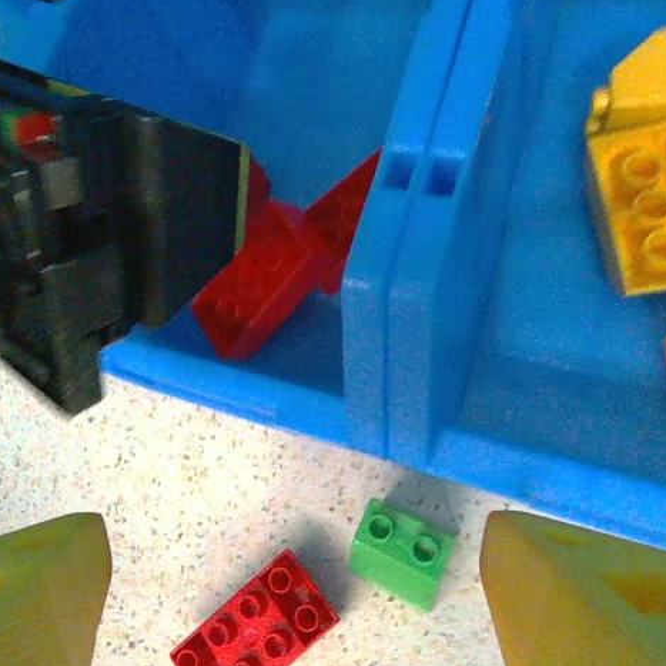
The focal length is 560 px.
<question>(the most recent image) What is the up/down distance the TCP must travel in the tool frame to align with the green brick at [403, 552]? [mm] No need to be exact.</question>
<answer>78 down</answer>
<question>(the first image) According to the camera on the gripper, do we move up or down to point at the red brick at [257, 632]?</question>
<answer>down</answer>
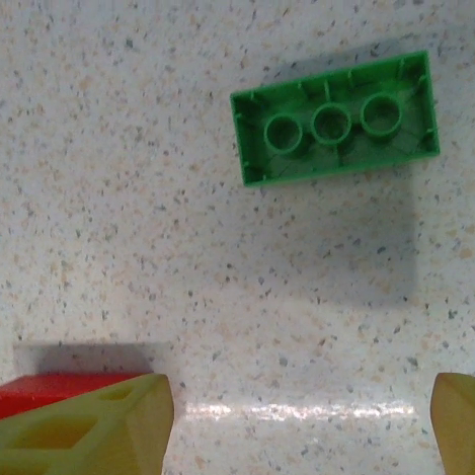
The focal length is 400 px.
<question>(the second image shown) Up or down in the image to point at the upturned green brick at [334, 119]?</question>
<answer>up</answer>
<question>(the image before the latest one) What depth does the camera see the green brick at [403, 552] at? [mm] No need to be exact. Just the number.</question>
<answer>189</answer>
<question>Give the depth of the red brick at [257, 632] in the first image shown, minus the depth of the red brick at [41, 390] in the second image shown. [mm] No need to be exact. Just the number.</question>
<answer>49</answer>
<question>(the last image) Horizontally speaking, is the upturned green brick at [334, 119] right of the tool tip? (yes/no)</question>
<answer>yes</answer>
